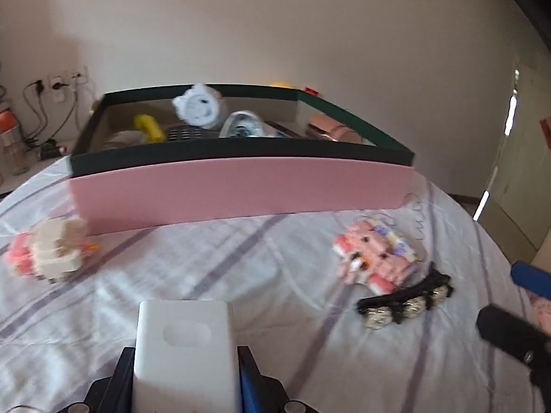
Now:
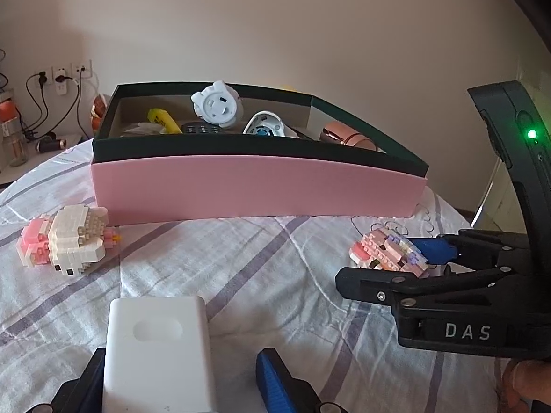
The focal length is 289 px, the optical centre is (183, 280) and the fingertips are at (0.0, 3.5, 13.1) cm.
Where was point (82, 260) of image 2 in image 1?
[60, 270]
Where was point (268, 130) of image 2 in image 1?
[246, 130]
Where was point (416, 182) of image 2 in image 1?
[402, 171]
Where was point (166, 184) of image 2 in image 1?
[140, 193]
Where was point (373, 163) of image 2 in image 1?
[357, 155]
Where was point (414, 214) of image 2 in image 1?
[404, 204]
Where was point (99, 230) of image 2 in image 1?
[76, 241]
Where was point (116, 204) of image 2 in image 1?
[96, 214]
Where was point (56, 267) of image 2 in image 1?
[39, 277]
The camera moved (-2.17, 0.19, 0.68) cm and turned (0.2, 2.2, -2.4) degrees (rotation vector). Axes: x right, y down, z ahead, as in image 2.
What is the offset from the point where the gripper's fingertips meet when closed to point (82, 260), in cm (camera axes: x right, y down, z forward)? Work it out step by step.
In image 1: (60, 270)
Lens distortion: too large to triangulate
Depth by eye: about 14.2 cm
Right of the camera: about -5.2 cm
Down from the camera: about -1.1 cm
From the fingertips = (right, down, depth) - fingertips = (-5.2, -1.1, 14.2) - (0.0, 3.5, 13.1) = (-5.2, -4.6, 1.1) cm
Between the fingers? no
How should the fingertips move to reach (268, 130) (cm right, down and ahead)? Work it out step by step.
In image 1: (246, 130)
Lens distortion: too large to triangulate
Depth by eye: about 21.5 cm
Right of the camera: about 7.3 cm
Down from the camera: about -12.8 cm
From the fingertips = (right, down, depth) - fingertips = (7.3, -12.8, 21.5) - (0.0, 3.5, 13.1) = (7.3, -16.3, 8.4) cm
Between the fingers? no
